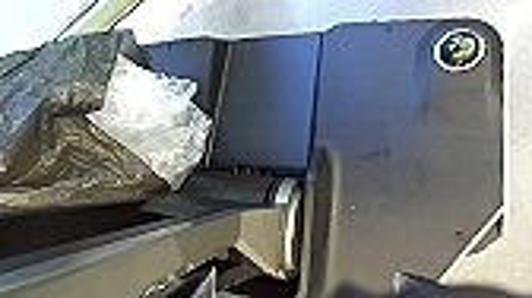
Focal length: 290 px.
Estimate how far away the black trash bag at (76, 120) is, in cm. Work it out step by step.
True size ≈ 17.1 cm
Endpoints: (69, 38), (84, 199)
Size in the image = sqrt((84 - 69)^2 + (199 - 38)^2) = 162 px
Depth = focal length * true size / size in the image = 290 * 17.1 / 162 = 30.6 cm
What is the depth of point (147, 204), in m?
0.317
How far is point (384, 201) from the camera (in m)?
0.366
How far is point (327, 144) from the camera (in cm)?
39.1
